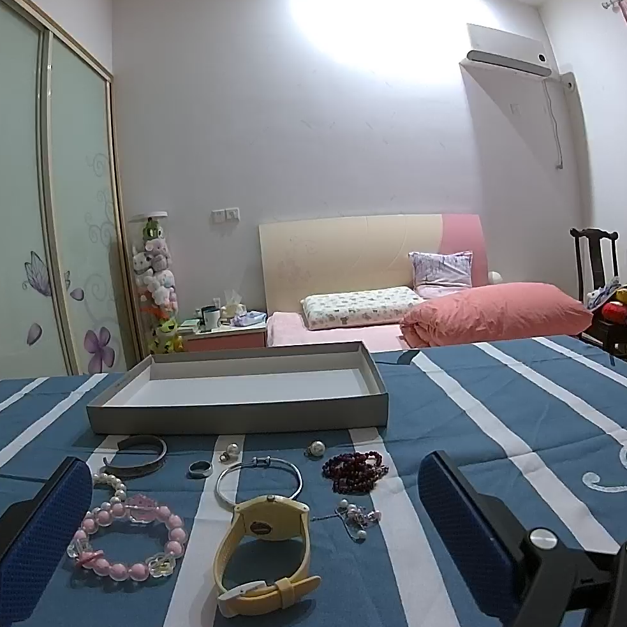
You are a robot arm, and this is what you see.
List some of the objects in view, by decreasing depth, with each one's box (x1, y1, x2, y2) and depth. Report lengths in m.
- white patterned pillow: [408, 251, 473, 288]; 2.182 m
- pink blanket: [267, 312, 409, 352]; 2.086 m
- white patterned pillow: [302, 286, 423, 330]; 1.981 m
- pink blanket: [401, 283, 593, 348]; 1.191 m
- gray rectangular tray: [87, 343, 388, 435]; 0.495 m
- silver ring: [188, 461, 213, 478]; 0.336 m
- black bangle: [103, 435, 167, 480]; 0.331 m
- dark red bead bracelet: [323, 451, 389, 494]; 0.293 m
- pink bead bracelet: [67, 494, 188, 582]; 0.265 m
- yellow wristwatch: [213, 494, 321, 617]; 0.233 m

